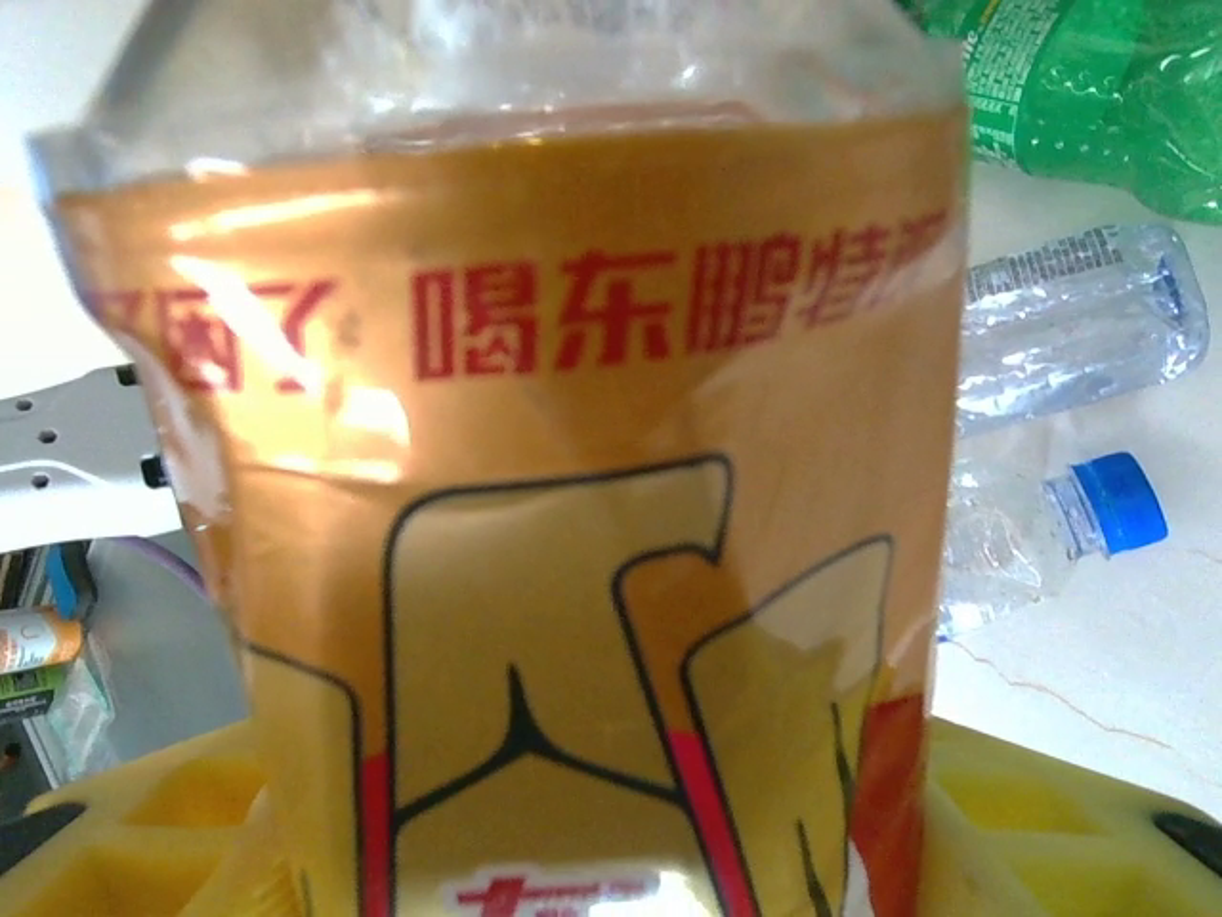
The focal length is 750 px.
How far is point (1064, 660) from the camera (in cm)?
26.2
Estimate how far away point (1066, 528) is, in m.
0.231
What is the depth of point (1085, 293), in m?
0.220
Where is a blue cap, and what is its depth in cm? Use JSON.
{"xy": [1114, 482], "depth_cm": 22.6}
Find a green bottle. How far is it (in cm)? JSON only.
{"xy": [1093, 90], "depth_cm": 21.0}
